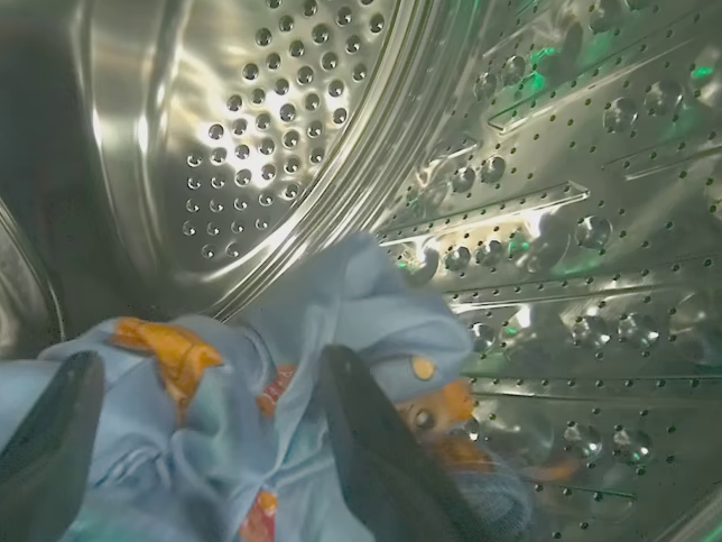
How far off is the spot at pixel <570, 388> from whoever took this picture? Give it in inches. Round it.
10

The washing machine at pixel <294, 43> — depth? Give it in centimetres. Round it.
30

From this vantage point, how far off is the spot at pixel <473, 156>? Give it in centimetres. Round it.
32

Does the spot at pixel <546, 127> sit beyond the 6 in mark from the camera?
yep

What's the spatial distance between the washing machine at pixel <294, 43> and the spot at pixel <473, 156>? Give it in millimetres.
115

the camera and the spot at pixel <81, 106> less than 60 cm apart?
yep

